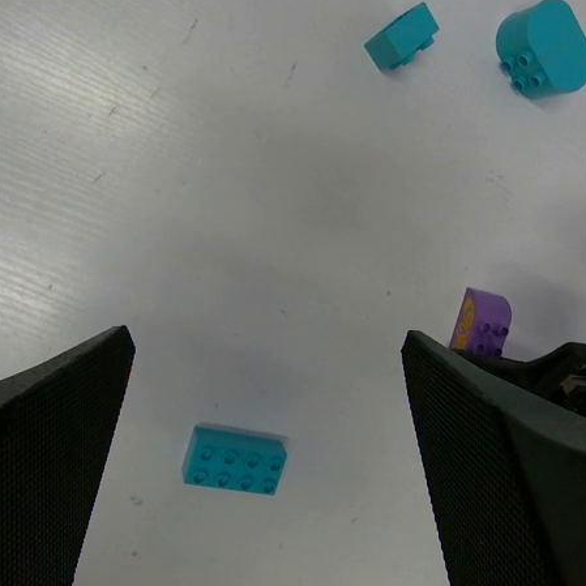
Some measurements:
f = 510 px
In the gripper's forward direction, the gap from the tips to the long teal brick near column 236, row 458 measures 4 cm.
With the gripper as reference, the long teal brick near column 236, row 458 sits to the left.
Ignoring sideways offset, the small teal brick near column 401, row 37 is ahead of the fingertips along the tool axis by 22 cm.
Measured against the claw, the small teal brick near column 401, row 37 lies right.
